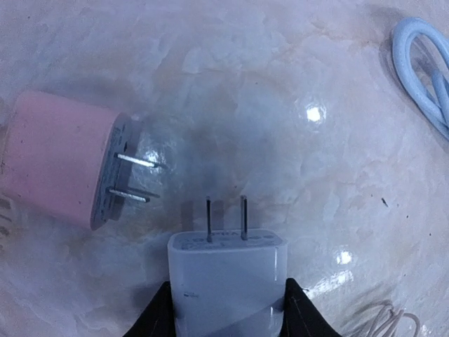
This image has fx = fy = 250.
> The pink adapter lands on which side, left or right, if the image is flipped side-to-side?
Right
> Which way should the gripper move sideways to bump into the pink adapter, left or right, from the camera's view?
Left
> Which has less clearance from the photo's top edge, the white charger or the pink adapter?
The pink adapter
> If the photo were rotated 90 degrees clockwise, which would be further left: the white charger or the pink adapter?
The white charger
